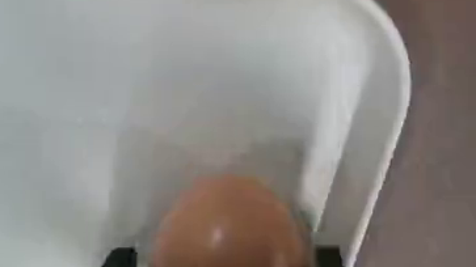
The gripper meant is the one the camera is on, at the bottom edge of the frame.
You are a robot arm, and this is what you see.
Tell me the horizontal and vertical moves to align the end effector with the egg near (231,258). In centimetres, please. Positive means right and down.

0.2, -1.1

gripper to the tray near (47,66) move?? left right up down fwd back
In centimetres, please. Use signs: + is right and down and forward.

-4.9, -6.2, -0.9

